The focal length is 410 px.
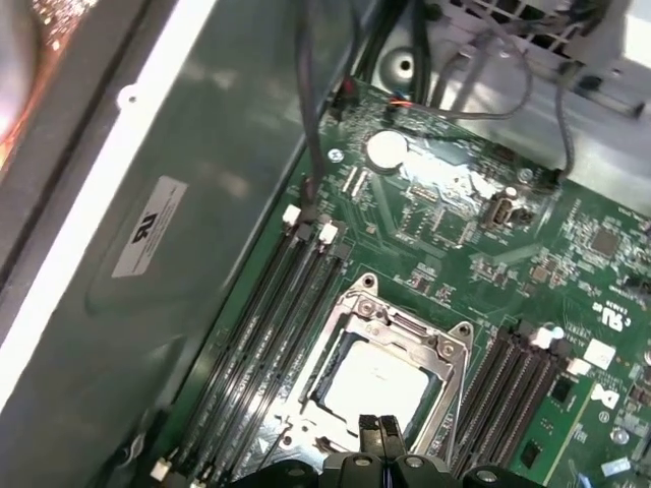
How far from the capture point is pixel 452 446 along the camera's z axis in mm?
204

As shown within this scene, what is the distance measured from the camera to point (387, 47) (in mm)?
238

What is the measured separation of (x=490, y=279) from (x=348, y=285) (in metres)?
0.074

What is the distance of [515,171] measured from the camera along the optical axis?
0.212m

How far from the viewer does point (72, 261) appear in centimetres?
6.9

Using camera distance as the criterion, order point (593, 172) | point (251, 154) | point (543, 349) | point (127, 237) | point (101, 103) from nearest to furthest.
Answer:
point (101, 103) < point (127, 237) < point (251, 154) < point (543, 349) < point (593, 172)

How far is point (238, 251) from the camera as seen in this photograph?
205 mm

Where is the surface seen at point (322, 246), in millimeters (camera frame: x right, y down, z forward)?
(-1, -1, 206)

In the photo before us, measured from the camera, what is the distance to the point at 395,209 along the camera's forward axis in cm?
21.5

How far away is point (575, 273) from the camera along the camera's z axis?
0.682ft

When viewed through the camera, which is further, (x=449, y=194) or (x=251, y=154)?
(x=449, y=194)

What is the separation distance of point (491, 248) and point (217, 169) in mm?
147

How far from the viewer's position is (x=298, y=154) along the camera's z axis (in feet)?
0.709

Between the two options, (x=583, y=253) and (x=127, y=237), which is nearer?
(x=127, y=237)

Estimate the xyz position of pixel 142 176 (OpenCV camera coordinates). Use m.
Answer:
(-0.043, -0.017, 0.095)

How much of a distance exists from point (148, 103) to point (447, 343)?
17.9 centimetres

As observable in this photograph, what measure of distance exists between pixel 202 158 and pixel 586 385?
18.3 centimetres

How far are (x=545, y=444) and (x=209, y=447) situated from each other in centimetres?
16.5

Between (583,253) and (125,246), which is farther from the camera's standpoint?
(583,253)

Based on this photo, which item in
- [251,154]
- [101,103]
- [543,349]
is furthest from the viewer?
[543,349]

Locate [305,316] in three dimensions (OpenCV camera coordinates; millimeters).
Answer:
(-11, 36, 212)

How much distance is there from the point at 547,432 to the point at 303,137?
18.6cm

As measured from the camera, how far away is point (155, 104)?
0.230 feet
